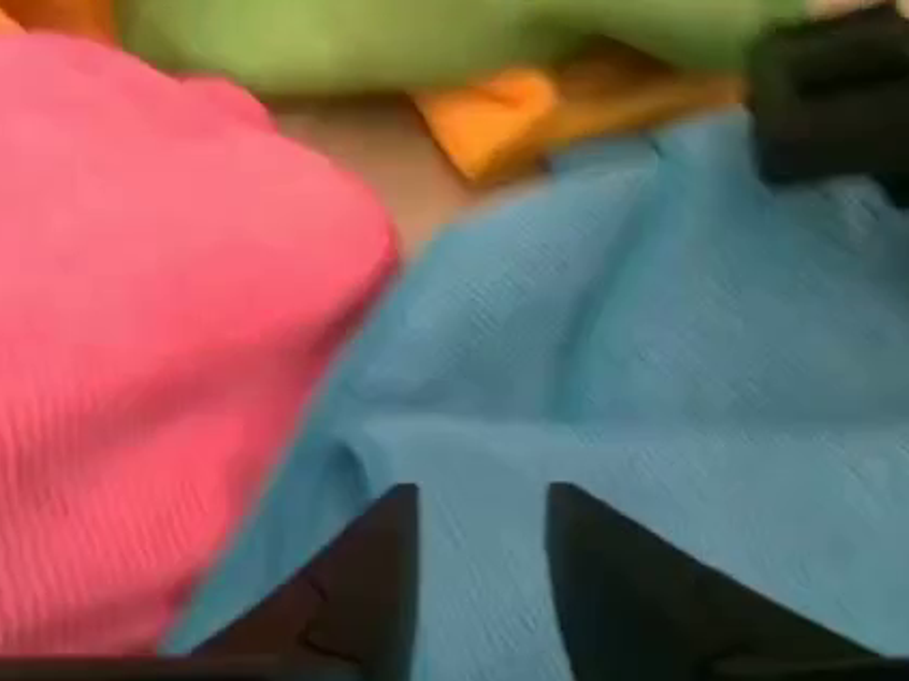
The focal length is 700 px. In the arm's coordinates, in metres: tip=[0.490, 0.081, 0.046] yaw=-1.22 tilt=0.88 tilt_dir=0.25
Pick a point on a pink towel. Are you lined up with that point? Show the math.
Pink towel: at (67, 269)
Spot straight below the gripper: (472, 552)
Gap right in the picture ≈ -0.075 m
Gap up in the picture ≈ 0.039 m
Picture right, in the arm's axes = (cos(yaw), sin(yaw)) = (cos(-1.22), sin(-1.22)) = (0.344, -0.939)
Picture up, in the arm's axes = (-sin(yaw), cos(yaw)) = (0.939, 0.344)
Move = gap right × picture right + gap up × picture up = -0.075 × (0.344, -0.939) + 0.039 × (0.939, 0.344) = (0.011, 0.084) m
New position = tip + move = (0.490, 0.081) + (0.011, 0.084) = (0.501, 0.165) m
Length of the move = √(0.011² + 0.084²) = 0.085 m
Lined up (within 0.02 m)? 0.085 ≥ 0.02, so no
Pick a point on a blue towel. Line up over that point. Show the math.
Blue towel: at (677, 336)
Spot straight below the gripper: (472, 552)
Gap right in the picture ≈ 0.051 m
Gap up in the picture ≈ 0.055 m
Picture right, in the arm's axes = (cos(yaw), sin(yaw)) = (cos(-1.22), sin(-1.22)) = (0.344, -0.939)
Picture up, in the arm's axes = (-sin(yaw), cos(yaw)) = (0.939, 0.344)
Move = gap right × picture right + gap up × picture up = 0.051 × (0.344, -0.939) + 0.055 × (0.939, 0.344) = (0.069, -0.029) m
New position = tip + move = (0.490, 0.081) + (0.069, -0.029) = (0.559, 0.052) m
Length of the move = √(0.069² + (-0.029)²) = 0.075 m
Lined up already (within 0.02 m)? 0.075 ≥ 0.02, so no
